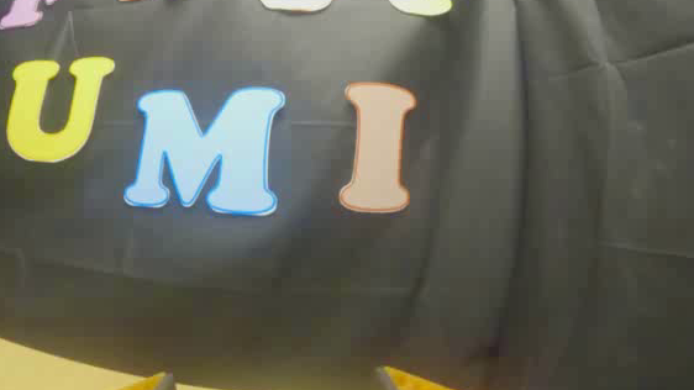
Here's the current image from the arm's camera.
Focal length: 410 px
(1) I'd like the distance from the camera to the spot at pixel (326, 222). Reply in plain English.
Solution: It's 79.4 centimetres away.
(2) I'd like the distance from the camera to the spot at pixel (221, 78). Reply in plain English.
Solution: It's 79.6 centimetres away.
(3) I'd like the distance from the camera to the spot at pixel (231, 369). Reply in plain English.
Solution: It's 74.0 centimetres away.
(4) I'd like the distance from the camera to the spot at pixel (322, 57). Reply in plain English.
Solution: It's 82.5 centimetres away.
